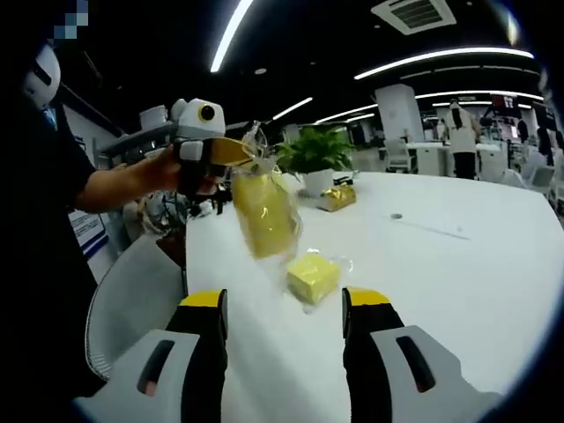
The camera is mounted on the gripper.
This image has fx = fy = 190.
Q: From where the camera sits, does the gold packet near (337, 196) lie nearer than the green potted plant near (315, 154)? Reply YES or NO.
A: YES
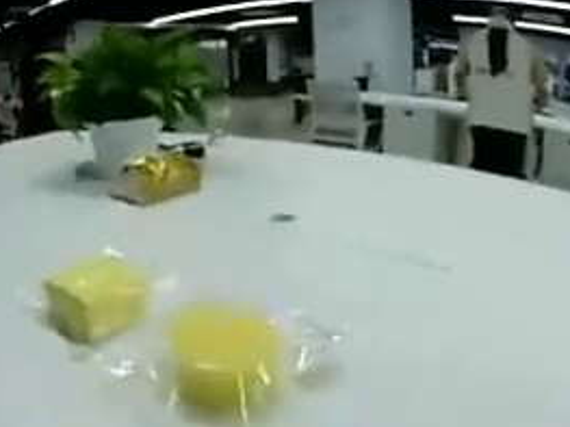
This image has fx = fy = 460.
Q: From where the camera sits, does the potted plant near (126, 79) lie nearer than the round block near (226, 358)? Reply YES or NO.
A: NO
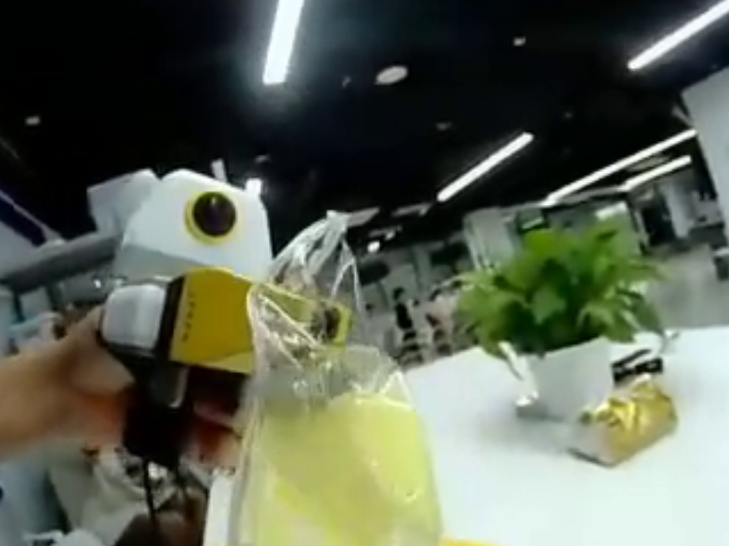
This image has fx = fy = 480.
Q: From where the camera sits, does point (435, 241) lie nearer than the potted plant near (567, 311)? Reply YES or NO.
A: NO
